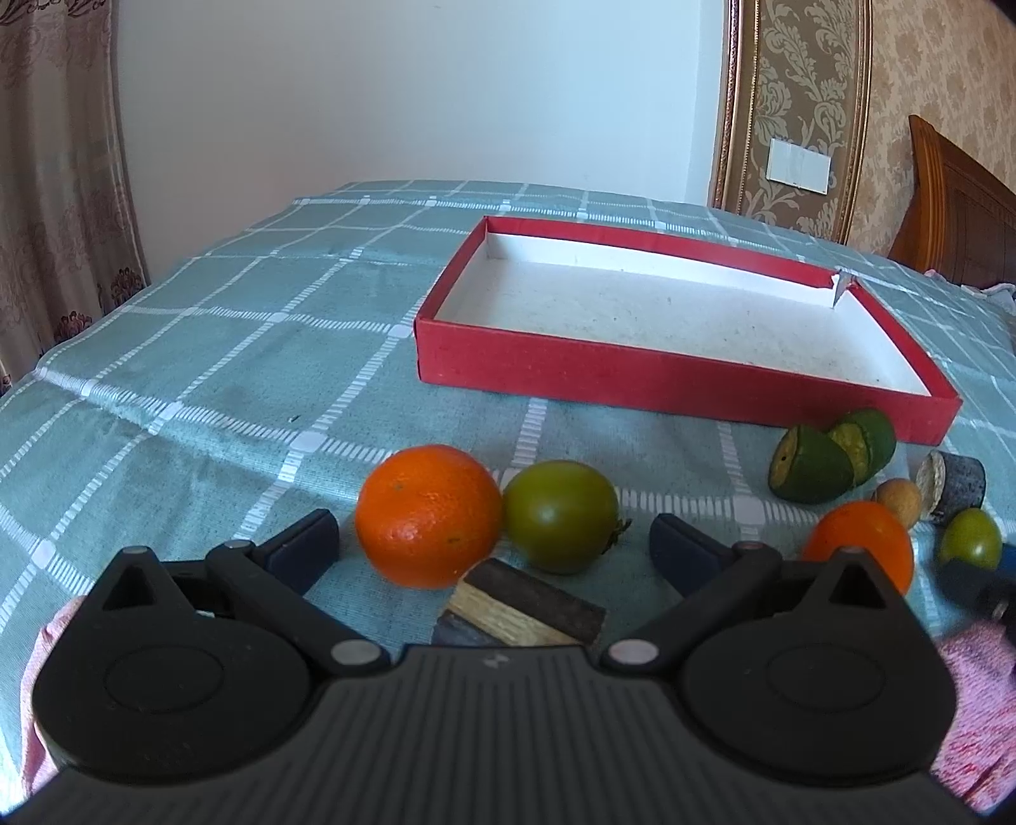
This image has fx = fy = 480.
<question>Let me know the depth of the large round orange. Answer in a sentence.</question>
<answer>Seen from the camera, the large round orange lies at a depth of 4.8 in.</answer>
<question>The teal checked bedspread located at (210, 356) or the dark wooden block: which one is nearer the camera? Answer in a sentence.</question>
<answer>The teal checked bedspread and the dark wooden block differ in depth, and the closer of them is the dark wooden block.</answer>
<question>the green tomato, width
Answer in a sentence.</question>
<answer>To fit around the green tomato, the fingers should spread 1.3 in.</answer>
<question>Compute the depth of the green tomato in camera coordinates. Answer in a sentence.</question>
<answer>Along the camera's viewing axis, the green tomato is 5.1 in out.</answer>
